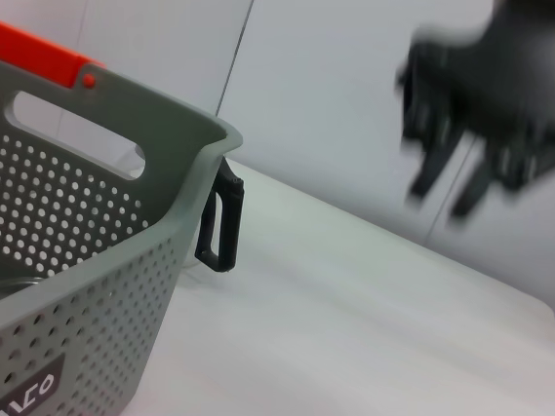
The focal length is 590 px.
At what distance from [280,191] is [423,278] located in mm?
256

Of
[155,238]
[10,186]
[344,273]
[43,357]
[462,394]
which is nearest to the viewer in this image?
[43,357]

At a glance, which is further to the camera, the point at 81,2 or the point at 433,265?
the point at 433,265

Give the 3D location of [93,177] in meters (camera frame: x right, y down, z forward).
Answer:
(-0.126, -0.021, 0.405)

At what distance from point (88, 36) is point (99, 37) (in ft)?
0.063

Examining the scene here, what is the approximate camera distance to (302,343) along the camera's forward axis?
545 millimetres

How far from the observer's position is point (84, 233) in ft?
1.360

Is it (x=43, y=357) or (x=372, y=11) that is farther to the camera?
(x=372, y=11)

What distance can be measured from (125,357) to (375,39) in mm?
691

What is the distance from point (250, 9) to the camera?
0.925 m

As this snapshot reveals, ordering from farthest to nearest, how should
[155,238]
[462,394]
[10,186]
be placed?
[462,394] → [10,186] → [155,238]

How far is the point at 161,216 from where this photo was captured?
1.283ft

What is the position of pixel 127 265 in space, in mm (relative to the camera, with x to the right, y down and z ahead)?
(-68, 26, 268)

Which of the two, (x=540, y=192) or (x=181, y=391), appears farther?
(x=540, y=192)

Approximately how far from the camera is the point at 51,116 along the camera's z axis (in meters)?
0.615

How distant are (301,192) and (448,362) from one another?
1.364 feet

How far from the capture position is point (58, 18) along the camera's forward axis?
564 millimetres

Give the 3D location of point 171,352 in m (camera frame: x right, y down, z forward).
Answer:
(-0.083, 0.113, 0.465)

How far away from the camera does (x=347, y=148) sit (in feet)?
3.092

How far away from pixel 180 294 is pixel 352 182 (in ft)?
1.555

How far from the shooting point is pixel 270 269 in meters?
0.663

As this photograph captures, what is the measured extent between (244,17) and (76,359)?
766 millimetres

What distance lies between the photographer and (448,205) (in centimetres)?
92.3
